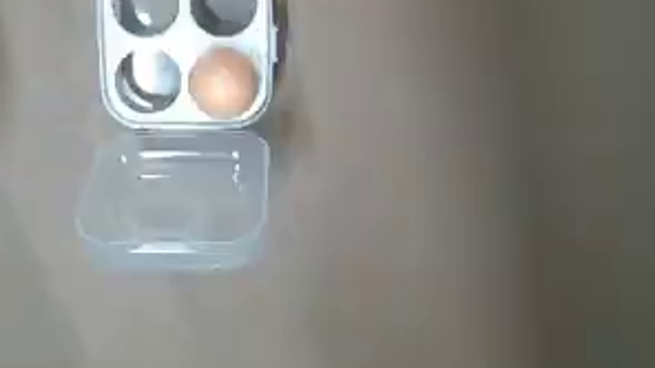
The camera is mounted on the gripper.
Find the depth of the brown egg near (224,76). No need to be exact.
Roughly 51 centimetres from the viewpoint.

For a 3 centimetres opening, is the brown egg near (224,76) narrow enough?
No.

